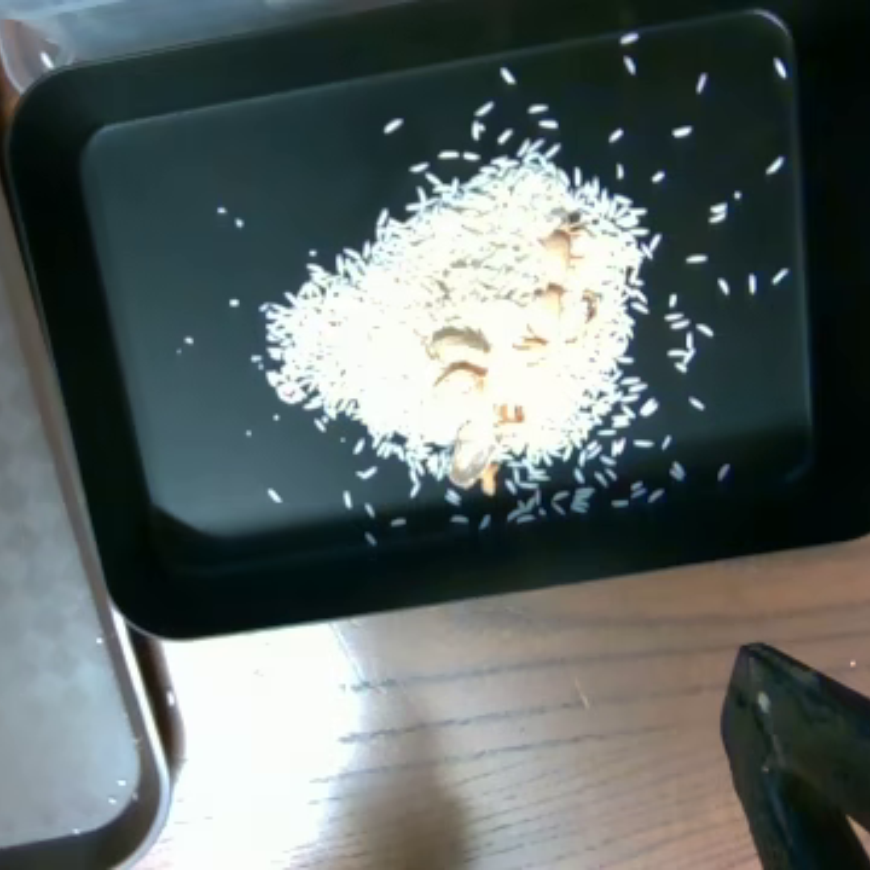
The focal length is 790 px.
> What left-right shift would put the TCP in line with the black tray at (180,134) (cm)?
left by 5.1 cm
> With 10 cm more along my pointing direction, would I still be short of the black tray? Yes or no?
yes
